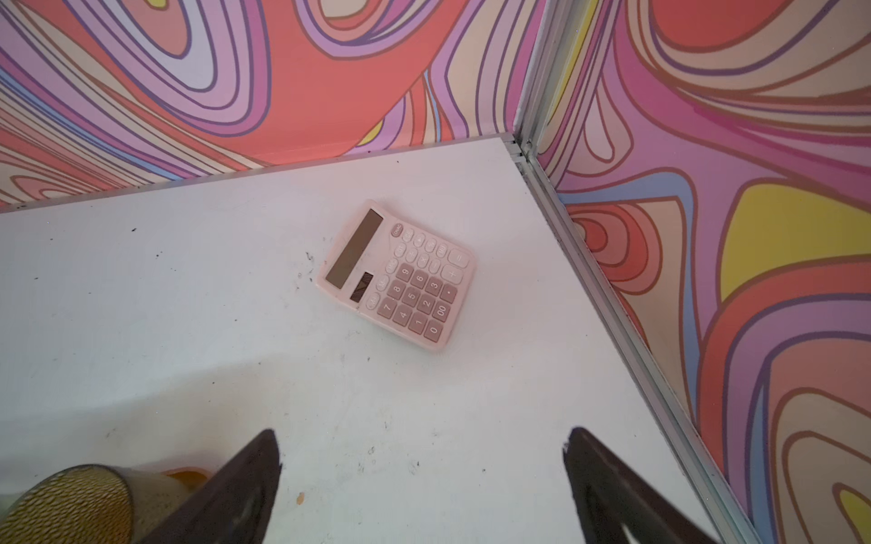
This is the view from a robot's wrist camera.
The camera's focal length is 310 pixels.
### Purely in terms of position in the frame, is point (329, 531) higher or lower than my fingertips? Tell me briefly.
Point (329, 531) is lower in the frame.

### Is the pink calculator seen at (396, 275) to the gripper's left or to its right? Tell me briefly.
Left, that's it.

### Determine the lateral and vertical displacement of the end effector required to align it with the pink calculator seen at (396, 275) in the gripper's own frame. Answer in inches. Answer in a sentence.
You'd move 0.8 inches left and 2.4 inches down.

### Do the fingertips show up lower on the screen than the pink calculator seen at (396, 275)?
Yes.

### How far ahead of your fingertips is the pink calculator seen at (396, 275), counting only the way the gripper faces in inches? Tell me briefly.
Still 8.9 inches.

